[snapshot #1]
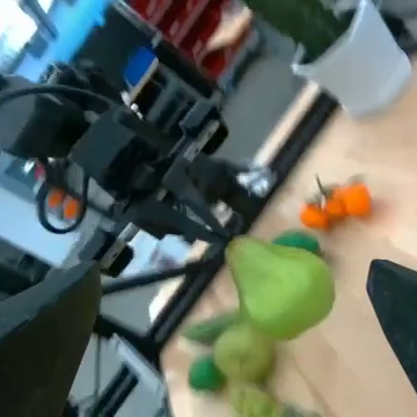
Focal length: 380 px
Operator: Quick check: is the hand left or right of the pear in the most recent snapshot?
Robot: left
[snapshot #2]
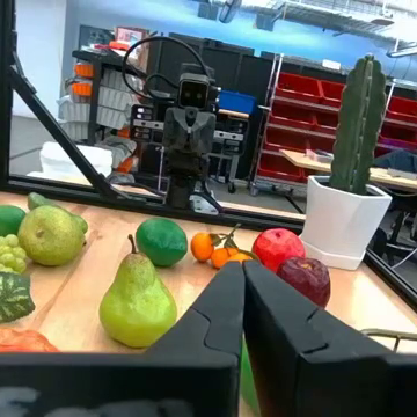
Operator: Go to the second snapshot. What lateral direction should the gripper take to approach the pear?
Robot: left
